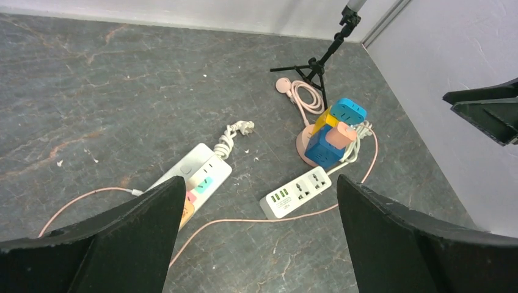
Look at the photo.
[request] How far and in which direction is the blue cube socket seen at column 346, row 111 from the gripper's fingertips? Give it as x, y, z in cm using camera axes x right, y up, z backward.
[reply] (16.9, 9.1, -38.1)
